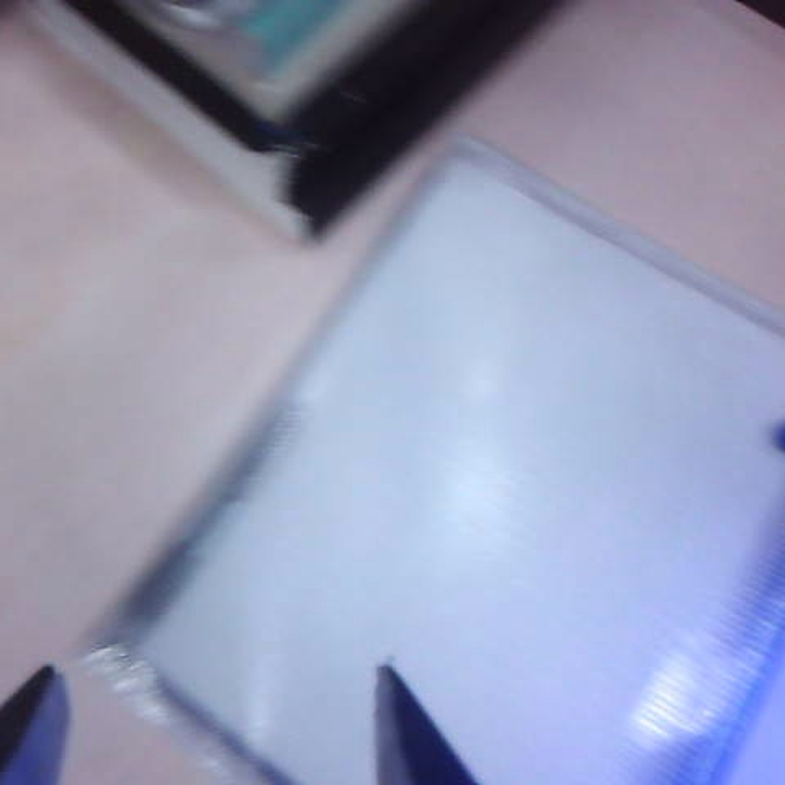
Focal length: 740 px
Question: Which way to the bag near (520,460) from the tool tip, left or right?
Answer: Right.

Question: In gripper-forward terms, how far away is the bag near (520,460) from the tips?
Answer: About 22.3 centimetres.

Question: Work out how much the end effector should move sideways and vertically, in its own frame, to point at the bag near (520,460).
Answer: Right 11.5 centimetres / down 11.4 centimetres.

